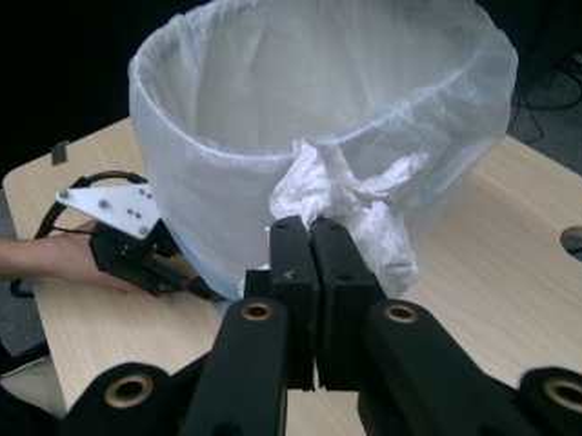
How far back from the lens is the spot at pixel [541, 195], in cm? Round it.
47
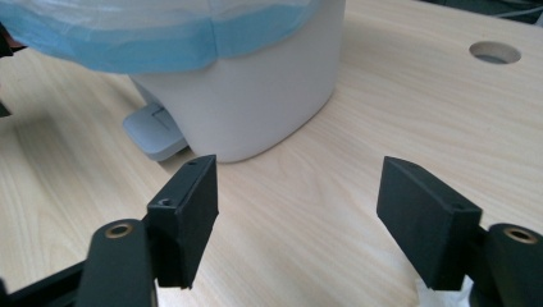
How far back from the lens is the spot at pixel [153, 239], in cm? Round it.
7
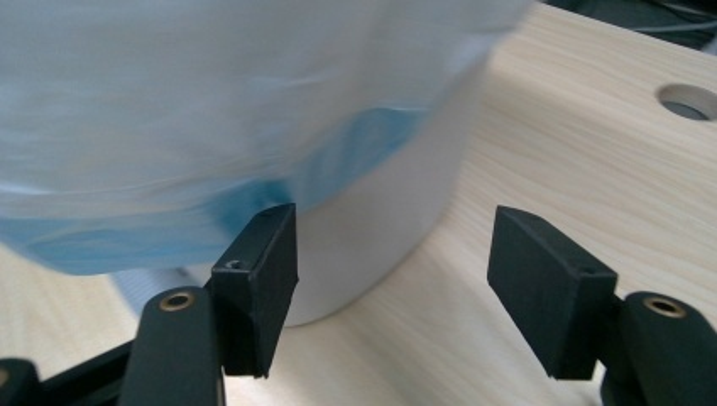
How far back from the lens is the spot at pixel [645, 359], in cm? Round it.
6
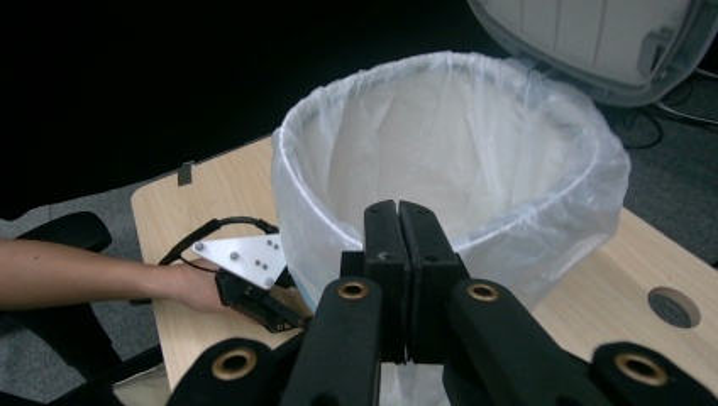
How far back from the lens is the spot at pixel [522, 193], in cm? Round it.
31
